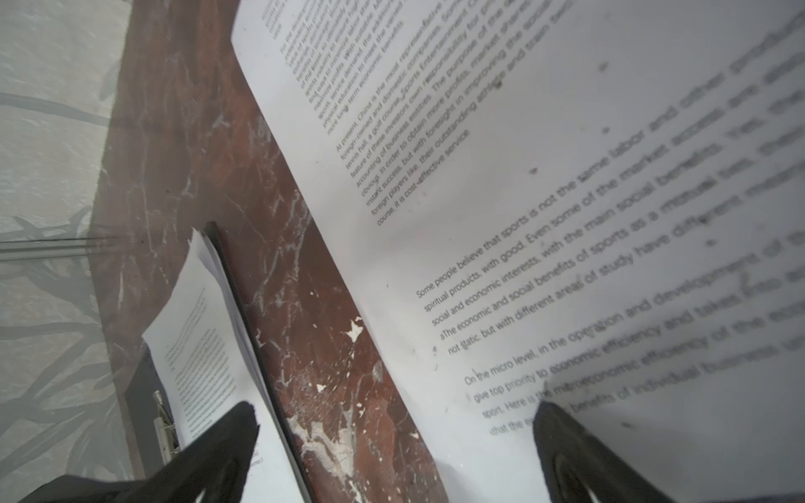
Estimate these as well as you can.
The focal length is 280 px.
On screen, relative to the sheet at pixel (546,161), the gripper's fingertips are lower.
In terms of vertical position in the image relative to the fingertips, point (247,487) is further down.
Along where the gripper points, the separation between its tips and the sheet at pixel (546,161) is 0.034 m.
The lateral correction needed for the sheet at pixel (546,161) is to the right.
